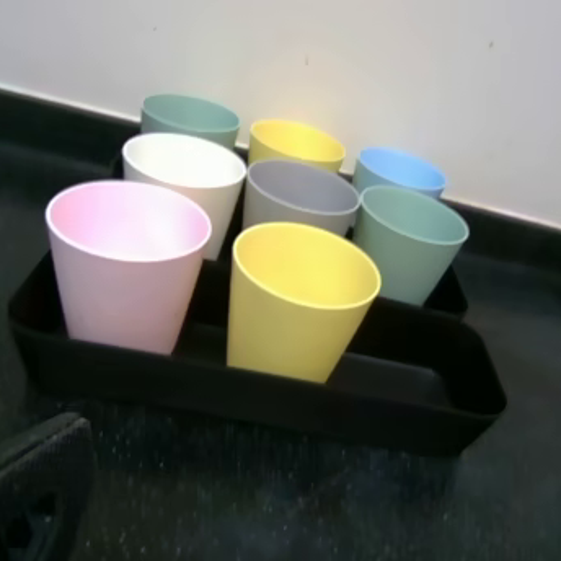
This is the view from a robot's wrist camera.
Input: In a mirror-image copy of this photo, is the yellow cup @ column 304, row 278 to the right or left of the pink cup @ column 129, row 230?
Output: left
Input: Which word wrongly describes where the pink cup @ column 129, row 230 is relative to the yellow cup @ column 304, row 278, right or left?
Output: right
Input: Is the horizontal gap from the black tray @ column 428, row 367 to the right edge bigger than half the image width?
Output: no
